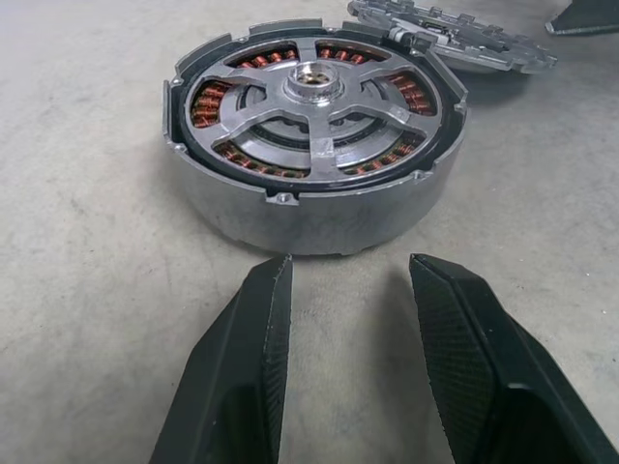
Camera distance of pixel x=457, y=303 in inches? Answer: 3.1 inches
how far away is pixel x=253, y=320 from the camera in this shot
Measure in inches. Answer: 3.2 inches
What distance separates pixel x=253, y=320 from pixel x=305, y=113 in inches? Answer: 2.2 inches
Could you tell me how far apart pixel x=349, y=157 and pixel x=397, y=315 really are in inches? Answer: 1.7 inches
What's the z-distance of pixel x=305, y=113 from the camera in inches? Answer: 4.1 inches
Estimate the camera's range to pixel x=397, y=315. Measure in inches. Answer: 3.7 inches
